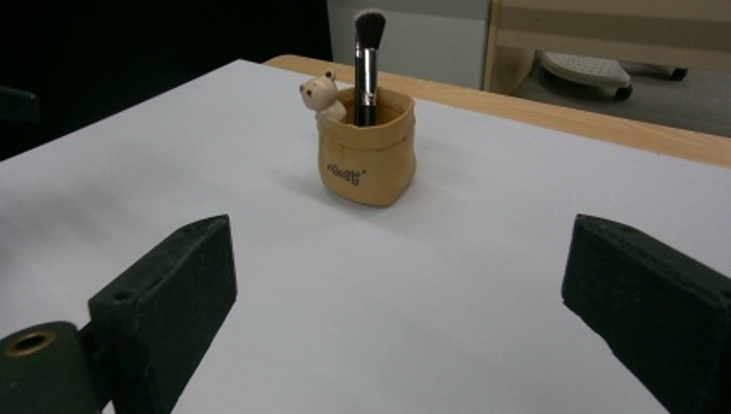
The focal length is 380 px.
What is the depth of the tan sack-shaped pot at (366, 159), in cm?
30.2
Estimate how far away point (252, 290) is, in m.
0.261
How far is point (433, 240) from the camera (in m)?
0.282
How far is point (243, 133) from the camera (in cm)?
43.7
